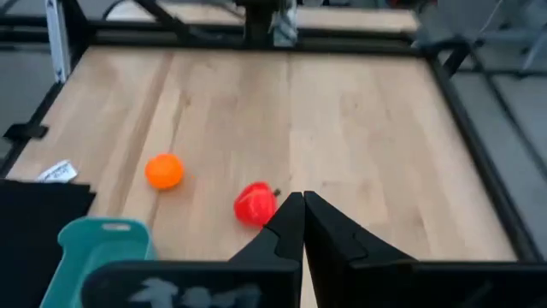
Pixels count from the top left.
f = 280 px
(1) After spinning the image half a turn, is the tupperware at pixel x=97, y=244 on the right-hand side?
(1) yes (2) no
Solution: (1)
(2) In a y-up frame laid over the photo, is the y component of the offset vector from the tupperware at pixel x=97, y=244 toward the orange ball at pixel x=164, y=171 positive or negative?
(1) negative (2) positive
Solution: (2)
